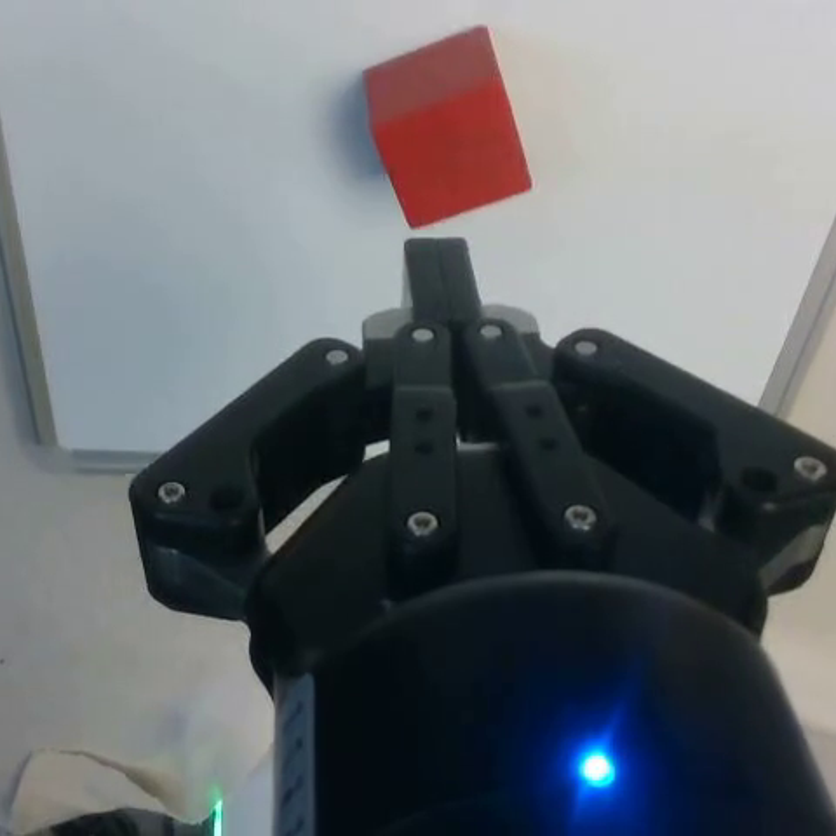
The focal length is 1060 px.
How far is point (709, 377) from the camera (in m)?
0.538
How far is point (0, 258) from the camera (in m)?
0.491
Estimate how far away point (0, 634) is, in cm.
69.2
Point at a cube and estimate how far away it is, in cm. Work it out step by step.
Location: (446, 126)
Opposite edges: (418, 49), (472, 210)
Span in pixels = sqrt((472 - 418)**2 + (210 - 49)**2) = 170 px
Real span ~ 6.6 cm
Depth = focal length * real span / span in pixels = 1060 * 6.6 / 170 = 41.2 cm
